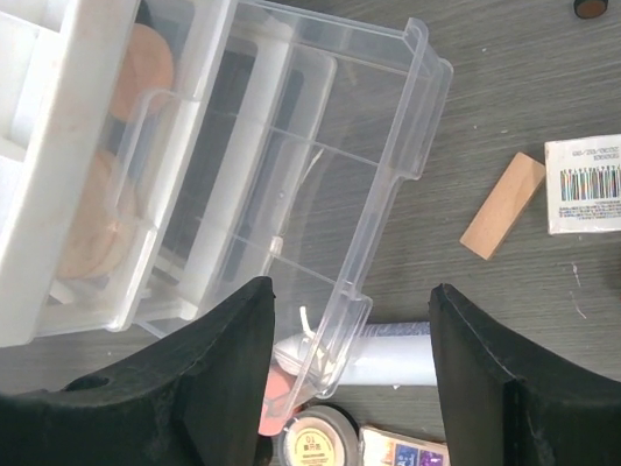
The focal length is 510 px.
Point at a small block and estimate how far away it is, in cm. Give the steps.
Location: (519, 183)
Endpoints: (474, 250), (534, 160)
Size in the image = √((534 - 474)² + (250 - 160)²) = 108 px
Physical size ≈ 7.3 cm
Depth = focal length · physical size / size in the image = 510 · 7.3 / 108 = 34.5 cm
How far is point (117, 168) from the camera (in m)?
0.281
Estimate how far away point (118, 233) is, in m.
0.300
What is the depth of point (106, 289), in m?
0.307
